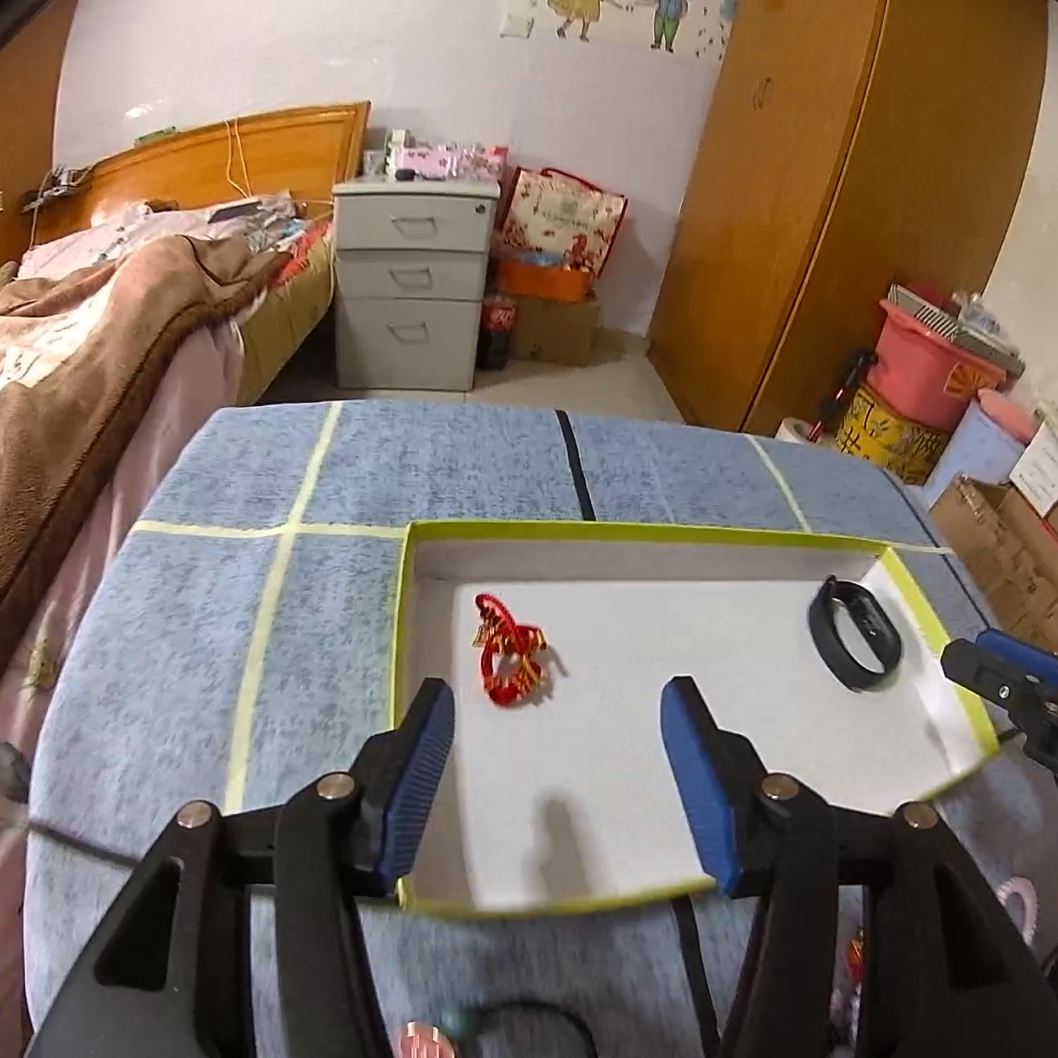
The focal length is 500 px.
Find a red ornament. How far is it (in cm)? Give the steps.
Location: (501, 637)
Opposite edges: (509, 706), (511, 615)
Size in pixels = √((511 - 509)² + (706 - 615)²) = 91 px
Real size ≈ 3.5 cm
Distance from the camera = focal length × real size / size in pixels = 500 × 3.5 / 91 = 19.2 cm
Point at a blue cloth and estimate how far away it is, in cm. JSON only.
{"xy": [139, 721], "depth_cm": 14.0}
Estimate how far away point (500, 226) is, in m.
1.222
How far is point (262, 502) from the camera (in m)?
0.235
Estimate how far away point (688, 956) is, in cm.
12.7
